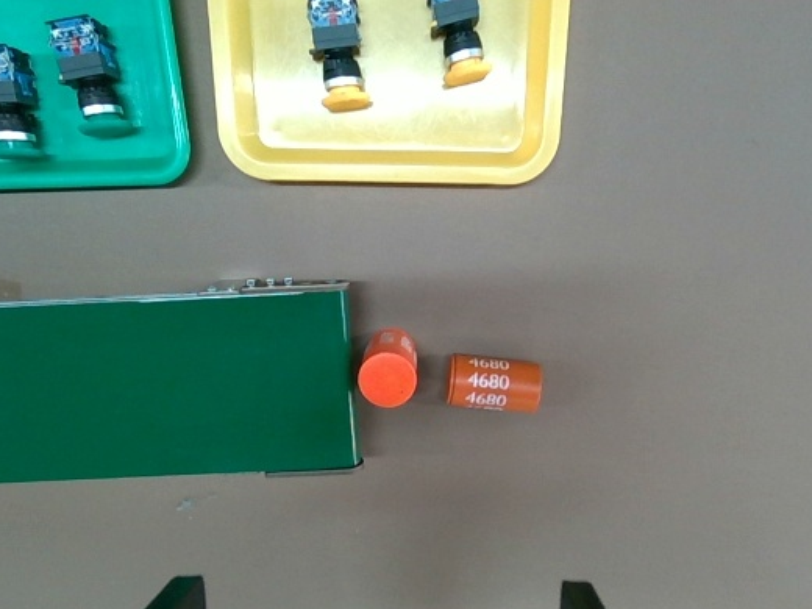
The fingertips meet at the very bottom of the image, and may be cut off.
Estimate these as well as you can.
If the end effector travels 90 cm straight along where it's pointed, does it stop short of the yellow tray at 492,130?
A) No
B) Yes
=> A) No
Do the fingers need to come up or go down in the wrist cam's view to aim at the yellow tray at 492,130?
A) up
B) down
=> A) up
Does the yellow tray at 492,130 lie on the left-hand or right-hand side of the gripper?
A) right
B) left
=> A) right
